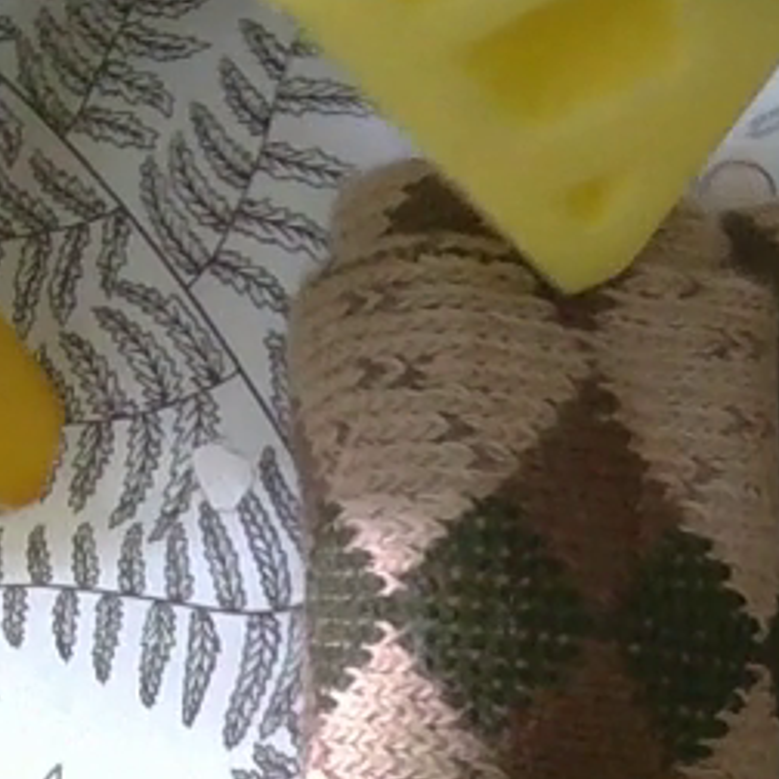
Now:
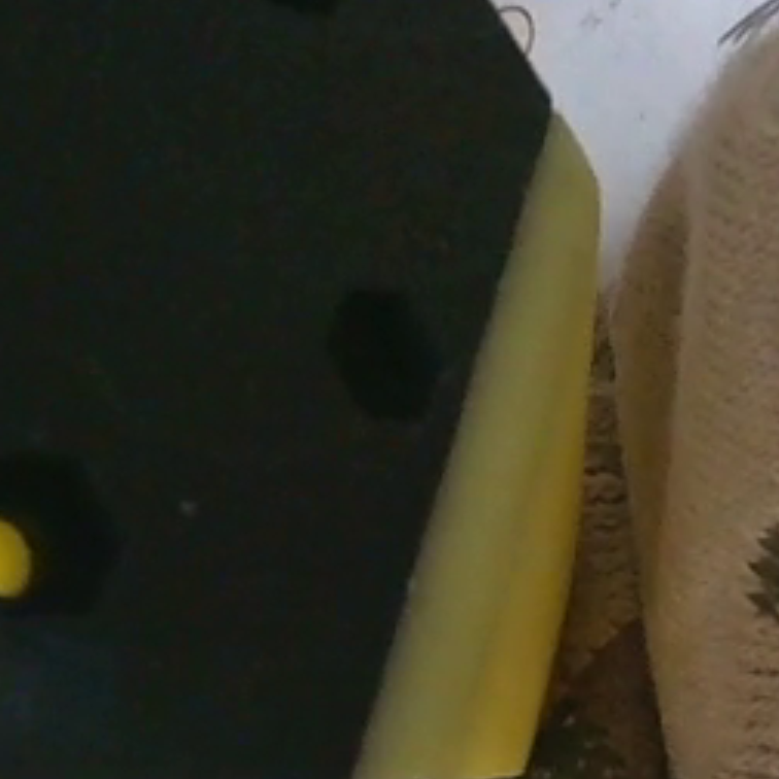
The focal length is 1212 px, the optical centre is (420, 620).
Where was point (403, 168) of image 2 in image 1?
moved
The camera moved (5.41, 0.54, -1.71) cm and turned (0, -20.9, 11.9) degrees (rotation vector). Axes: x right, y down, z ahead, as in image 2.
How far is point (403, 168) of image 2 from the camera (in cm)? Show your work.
In image 1: it moved, so can't triangulate
Depth: about 5.6 cm
